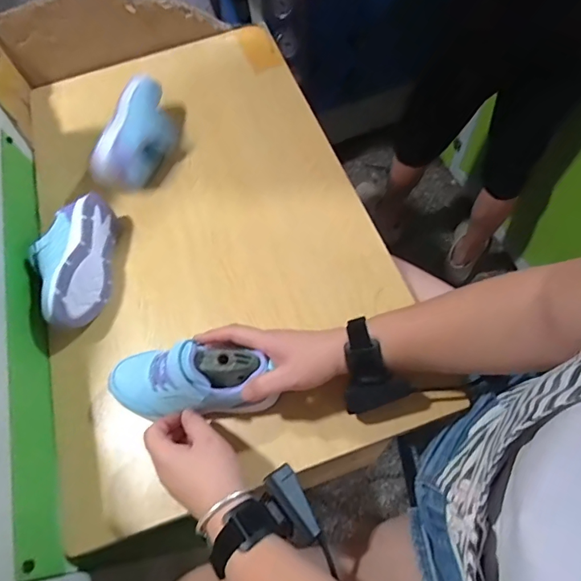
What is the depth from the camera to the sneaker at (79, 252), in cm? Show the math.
Opposite edges: (88, 193), (72, 329)
Real span parallel to the image plane ~ 18.7 cm
Span in the image = sqrt((88 - 72)**2 + (329 - 193)**2) = 137 px
Focal length ~ 430 px
Depth = focal length * real span / span in the image = 430 * 18.7 / 137 = 58.7 cm
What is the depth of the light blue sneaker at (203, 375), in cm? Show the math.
Opposite edges: (107, 381), (270, 369)
Real span parallel to the image plane ~ 18.2 cm
Span in the image = sqrt((270 - 107)**2 + (381 - 369)**2) = 163 px
Depth = focal length * real span / span in the image = 430 * 18.2 / 163 = 48.0 cm
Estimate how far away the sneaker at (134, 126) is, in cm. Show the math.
Opposite edges: (158, 82), (105, 186)
Real span parallel to the image plane ~ 18.4 cm
Span in the image = sqrt((158 - 105)**2 + (186 - 82)**2) = 117 px
Depth = focal length * real span / span in the image = 430 * 18.4 / 117 = 67.6 cm
